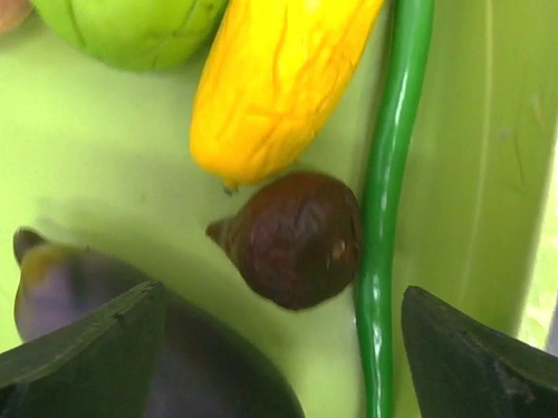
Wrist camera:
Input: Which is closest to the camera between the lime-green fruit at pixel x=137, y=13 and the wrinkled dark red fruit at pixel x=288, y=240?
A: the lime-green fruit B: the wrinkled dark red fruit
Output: A
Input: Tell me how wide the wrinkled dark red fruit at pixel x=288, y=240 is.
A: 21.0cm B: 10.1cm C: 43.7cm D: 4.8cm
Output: D
